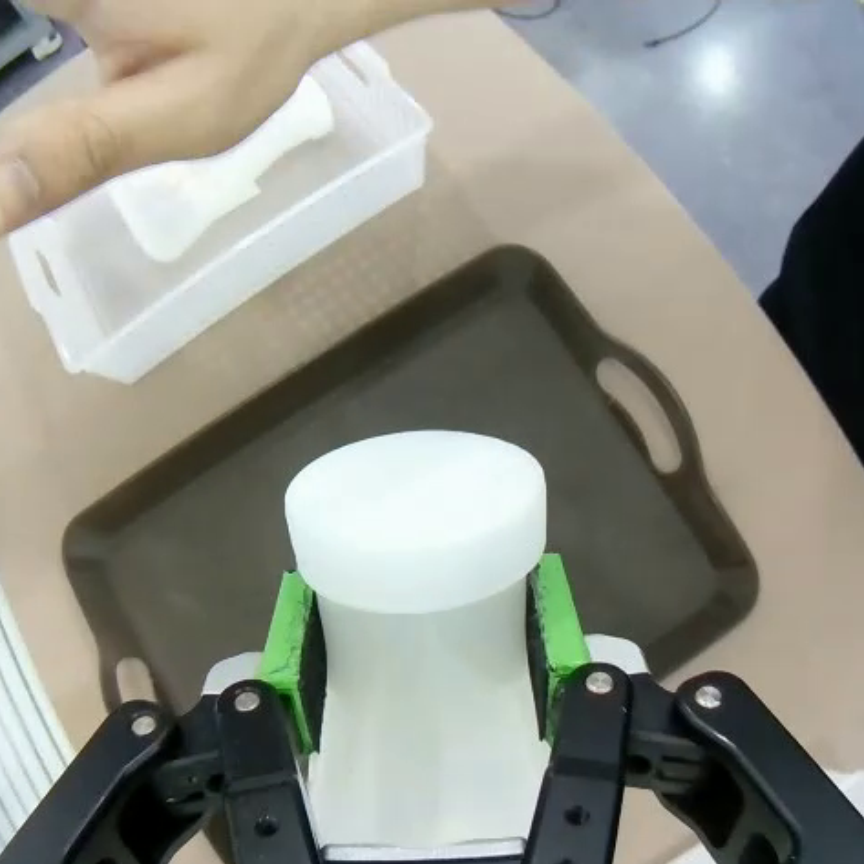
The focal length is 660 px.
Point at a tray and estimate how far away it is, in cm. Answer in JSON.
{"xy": [178, 558], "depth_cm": 42.8}
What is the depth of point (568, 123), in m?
0.464
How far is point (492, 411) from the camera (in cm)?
42.5
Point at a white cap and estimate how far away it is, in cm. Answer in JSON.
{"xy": [408, 521], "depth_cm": 12.0}
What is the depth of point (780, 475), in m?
0.402
